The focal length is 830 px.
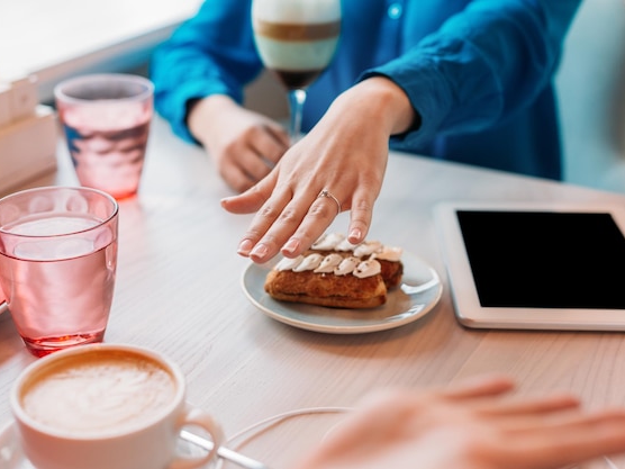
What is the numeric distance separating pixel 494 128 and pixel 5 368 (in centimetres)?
100

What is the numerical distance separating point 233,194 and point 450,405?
2.25ft

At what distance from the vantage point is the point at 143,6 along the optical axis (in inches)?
72.2

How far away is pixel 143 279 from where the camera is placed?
0.88 m

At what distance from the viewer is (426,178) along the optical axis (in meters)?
1.19

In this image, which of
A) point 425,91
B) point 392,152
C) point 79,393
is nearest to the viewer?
point 79,393

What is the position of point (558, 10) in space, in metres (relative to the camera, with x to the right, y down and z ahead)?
(0.38, -0.34, 1.28)

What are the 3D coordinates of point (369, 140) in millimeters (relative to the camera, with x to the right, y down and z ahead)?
(60, -100, 883)

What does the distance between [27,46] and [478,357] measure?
3.63 feet

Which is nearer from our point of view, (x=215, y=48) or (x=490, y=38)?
(x=490, y=38)

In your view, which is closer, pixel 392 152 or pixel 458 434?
pixel 458 434

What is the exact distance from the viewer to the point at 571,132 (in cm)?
161

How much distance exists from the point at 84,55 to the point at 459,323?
96 centimetres

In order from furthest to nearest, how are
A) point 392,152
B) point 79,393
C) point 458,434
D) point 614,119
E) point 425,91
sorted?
1. point 614,119
2. point 392,152
3. point 425,91
4. point 79,393
5. point 458,434

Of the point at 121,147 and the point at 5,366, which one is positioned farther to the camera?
the point at 121,147

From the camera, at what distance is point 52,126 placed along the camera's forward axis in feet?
3.77

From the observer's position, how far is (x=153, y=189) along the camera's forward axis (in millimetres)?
1119

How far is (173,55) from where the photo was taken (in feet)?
4.46

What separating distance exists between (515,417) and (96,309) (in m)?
0.41

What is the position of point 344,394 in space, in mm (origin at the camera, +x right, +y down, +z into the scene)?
(27, 135, 706)

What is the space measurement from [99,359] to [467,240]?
0.50 meters

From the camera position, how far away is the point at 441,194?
114cm

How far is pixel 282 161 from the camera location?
0.88 metres
